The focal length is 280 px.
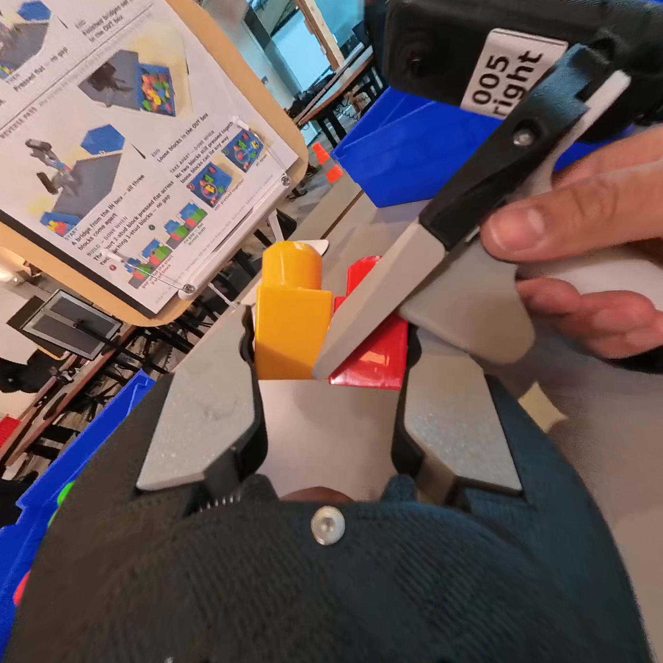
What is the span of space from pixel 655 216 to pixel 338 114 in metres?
5.273

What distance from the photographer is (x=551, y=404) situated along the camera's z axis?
14.9 centimetres

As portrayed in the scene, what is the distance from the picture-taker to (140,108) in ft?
1.017

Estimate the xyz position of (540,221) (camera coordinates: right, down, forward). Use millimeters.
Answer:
(64, -34, 85)

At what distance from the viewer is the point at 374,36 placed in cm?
227.0

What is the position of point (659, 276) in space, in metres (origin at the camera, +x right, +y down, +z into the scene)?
(0.120, -0.020, 0.102)

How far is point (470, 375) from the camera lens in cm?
8.8

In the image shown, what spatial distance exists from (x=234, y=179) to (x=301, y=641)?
418mm

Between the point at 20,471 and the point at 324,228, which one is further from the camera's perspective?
the point at 20,471

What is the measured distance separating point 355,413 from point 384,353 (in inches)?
5.09

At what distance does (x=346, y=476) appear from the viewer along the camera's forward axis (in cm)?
19.9

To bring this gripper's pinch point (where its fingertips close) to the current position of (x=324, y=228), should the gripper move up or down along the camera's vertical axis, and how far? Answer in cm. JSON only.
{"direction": "up", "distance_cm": 18.4}

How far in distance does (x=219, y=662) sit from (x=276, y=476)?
0.221m

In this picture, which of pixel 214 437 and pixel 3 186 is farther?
pixel 3 186

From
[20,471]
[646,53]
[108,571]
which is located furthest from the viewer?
[20,471]

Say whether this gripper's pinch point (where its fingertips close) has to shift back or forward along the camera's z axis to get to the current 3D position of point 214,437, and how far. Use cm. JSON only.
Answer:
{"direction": "back", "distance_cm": 8.3}

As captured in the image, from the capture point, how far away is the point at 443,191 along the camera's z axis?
0.287 ft

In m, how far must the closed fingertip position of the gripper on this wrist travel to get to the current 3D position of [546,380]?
0.129

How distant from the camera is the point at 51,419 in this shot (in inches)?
71.39

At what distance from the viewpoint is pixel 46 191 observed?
287 mm

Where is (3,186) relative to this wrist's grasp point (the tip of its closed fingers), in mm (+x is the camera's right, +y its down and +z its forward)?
(-322, -128, 121)

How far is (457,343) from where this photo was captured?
0.098m

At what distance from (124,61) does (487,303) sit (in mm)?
442

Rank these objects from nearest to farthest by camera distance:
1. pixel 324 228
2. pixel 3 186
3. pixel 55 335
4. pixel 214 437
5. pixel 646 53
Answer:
pixel 214 437
pixel 646 53
pixel 3 186
pixel 324 228
pixel 55 335

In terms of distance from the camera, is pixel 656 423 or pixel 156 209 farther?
pixel 156 209

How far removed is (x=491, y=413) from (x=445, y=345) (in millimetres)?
31

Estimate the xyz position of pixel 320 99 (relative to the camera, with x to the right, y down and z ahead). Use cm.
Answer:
(-11.9, -245.3, 294.7)
